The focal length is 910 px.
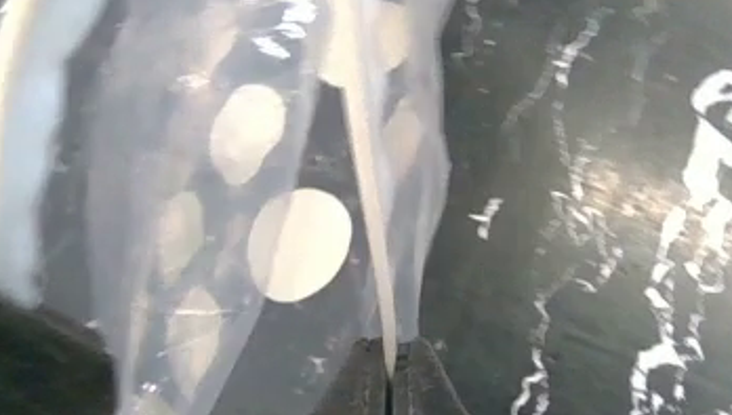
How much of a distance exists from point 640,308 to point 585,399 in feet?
0.127

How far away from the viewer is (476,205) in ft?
1.145

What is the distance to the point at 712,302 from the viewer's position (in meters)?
0.325

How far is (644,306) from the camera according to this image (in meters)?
0.330

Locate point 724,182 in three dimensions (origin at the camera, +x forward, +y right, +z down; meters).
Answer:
(0.330, 0.132, -0.009)

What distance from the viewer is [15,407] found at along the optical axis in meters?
0.143

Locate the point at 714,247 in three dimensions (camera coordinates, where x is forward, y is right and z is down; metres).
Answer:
(0.327, 0.127, 0.015)

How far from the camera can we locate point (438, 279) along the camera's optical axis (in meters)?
0.348

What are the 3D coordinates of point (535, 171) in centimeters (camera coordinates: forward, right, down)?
(34.6, 6.5, -1.3)

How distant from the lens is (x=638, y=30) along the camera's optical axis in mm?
345

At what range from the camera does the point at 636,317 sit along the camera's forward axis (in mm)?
330

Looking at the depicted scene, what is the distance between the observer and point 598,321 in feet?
1.091

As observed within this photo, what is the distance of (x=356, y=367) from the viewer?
12.7 cm
